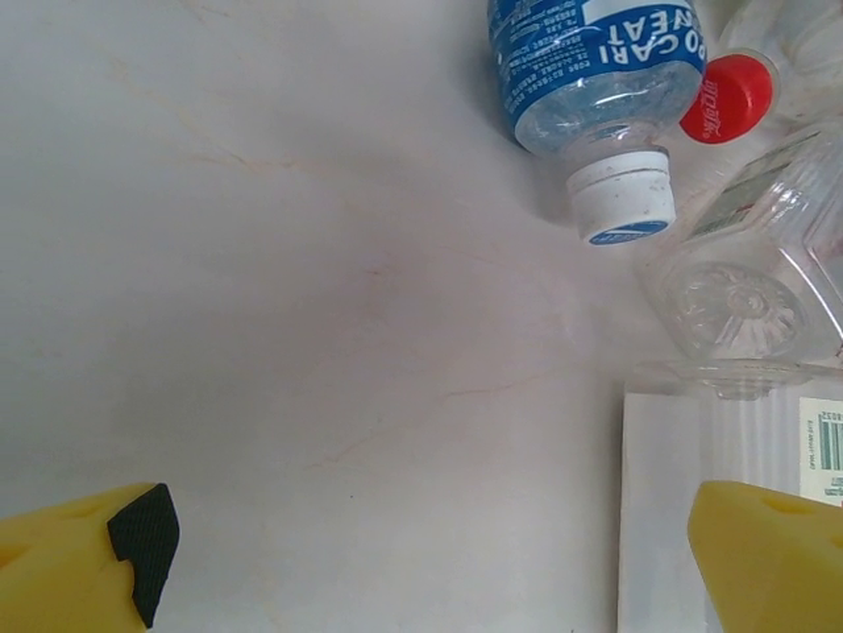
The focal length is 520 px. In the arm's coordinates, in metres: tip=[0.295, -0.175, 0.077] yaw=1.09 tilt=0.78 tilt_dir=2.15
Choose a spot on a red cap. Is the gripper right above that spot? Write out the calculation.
Red cap: pixel (725, 98)
Spot straight below the gripper: (339, 480)
Error right in the picture ≈ 0.129 m
Error up in the picture ≈ 0.131 m
Picture right, in the arm's axes = (cos(yaw), sin(yaw)) = (cos(1.09), sin(1.09)) = (0.462, 0.887)
Picture up, in the arm's axes = (-sin(yaw), cos(yaw)) = (-0.887, 0.462)
Move = error right × picture right + error up × picture up = 0.129 × (0.462, 0.887) + 0.131 × (-0.887, 0.462) = (-0.057, 0.175) m
Target = tip + move = (0.295, -0.175) + (-0.057, 0.175) = (0.238, 0.000) m
Distance to move = √((-0.057)² + 0.175²) = 0.184 m
Lined up (within 0.02 m)? 0.184 ≥ 0.02, so no
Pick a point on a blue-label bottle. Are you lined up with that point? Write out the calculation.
Blue-label bottle: pixel (593, 61)
Spot straight below the gripper: (339, 480)
Error right in the picture ≈ 0.060 m
Error up in the picture ≈ 0.119 m
Picture right, in the arm's axes = (cos(yaw), sin(yaw)) = (cos(1.09), sin(1.09)) = (0.462, 0.887)
Picture up, in the arm's axes = (-sin(yaw), cos(yaw)) = (-0.887, 0.462)
Move = error right × picture right + error up × picture up = 0.060 × (0.462, 0.887) + 0.119 × (-0.887, 0.462) = (-0.078, 0.108) m
Target = tip + move = (0.295, -0.175) + (-0.078, 0.108) = (0.217, -0.067) m
Distance to move = √((-0.078)² + 0.108²) = 0.133 m
Lined up (within 0.02 m)? 0.133 ≥ 0.02, so no
